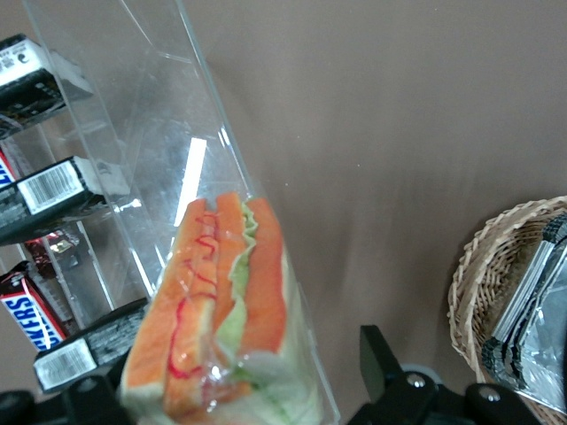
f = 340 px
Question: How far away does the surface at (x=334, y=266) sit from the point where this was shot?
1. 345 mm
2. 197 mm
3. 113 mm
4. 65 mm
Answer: 1

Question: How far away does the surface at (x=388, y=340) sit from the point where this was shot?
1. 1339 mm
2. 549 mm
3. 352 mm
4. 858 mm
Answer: 3

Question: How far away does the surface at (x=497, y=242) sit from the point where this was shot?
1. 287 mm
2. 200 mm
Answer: 1

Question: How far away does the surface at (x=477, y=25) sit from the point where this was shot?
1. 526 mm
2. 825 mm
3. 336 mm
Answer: 3

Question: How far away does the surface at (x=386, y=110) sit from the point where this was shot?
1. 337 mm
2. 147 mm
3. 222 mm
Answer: 1

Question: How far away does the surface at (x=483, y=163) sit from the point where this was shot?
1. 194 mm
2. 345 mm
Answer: 2

